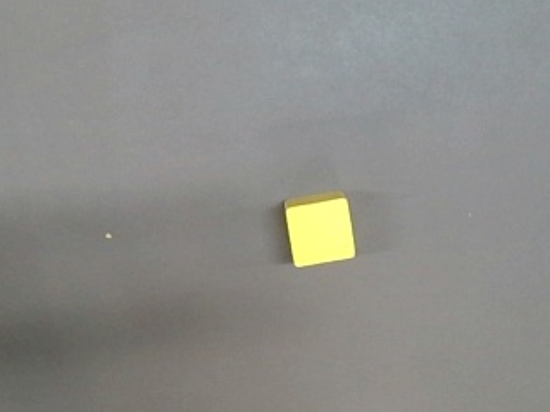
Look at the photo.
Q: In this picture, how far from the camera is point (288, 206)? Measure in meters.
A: About 0.544 m
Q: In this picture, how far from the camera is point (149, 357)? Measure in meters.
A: About 0.599 m
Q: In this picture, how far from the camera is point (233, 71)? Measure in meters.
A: About 0.559 m
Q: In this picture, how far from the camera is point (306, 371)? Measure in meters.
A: About 0.601 m
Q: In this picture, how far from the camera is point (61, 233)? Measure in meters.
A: About 0.581 m
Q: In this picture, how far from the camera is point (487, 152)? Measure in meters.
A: About 0.569 m
